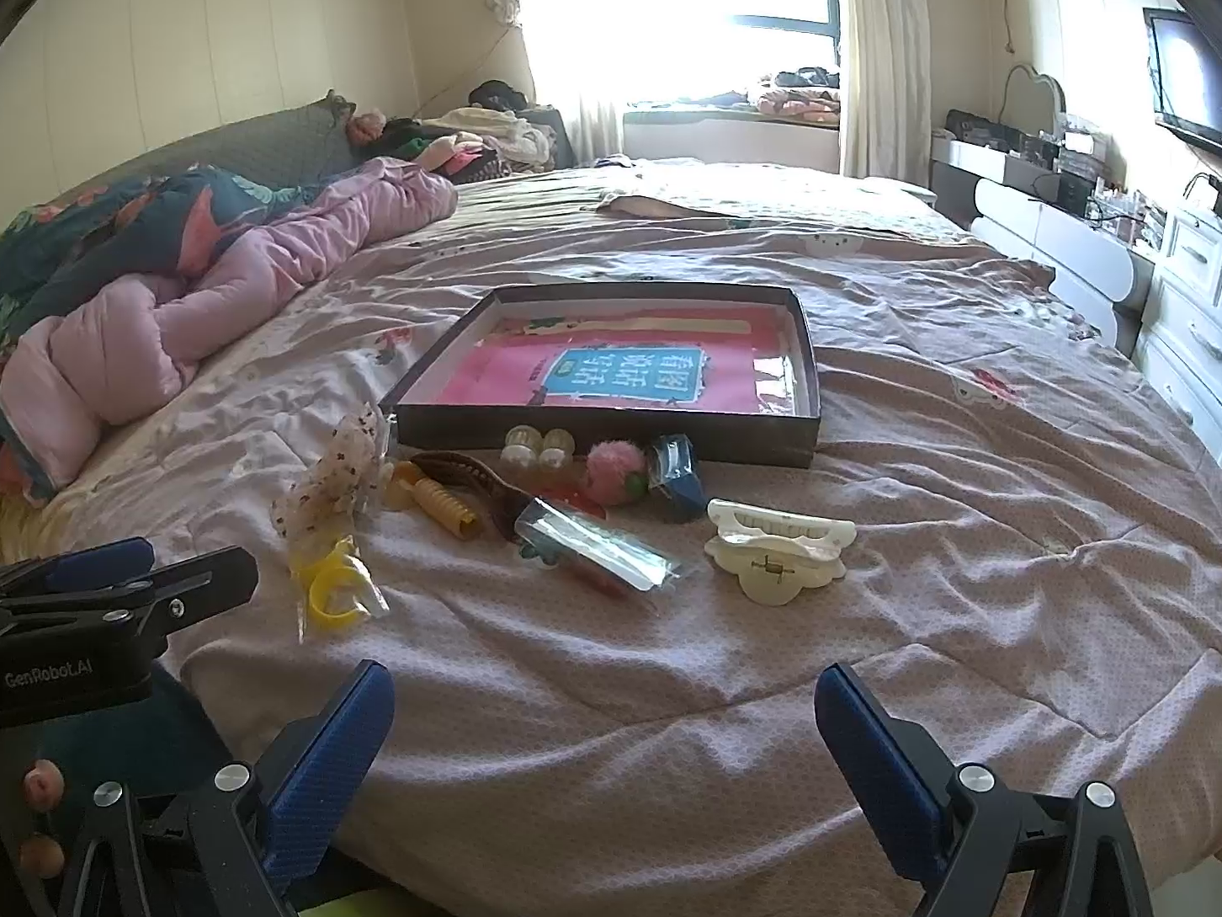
[request] Range to the shallow dark box?
[reply] 13.5 in.
[request] Edge to edge, how wide is the pink pompom?
[reply] 1.3 in.
[request] What's the camera depth reading for the pink pompom?
[reply] 11.1 in.
